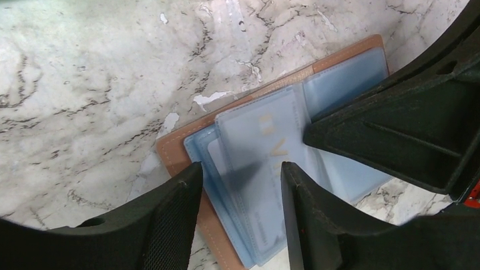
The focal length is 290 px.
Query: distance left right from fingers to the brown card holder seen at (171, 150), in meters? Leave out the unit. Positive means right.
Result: -0.037
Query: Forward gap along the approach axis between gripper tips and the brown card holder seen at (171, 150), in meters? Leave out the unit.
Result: 0.009
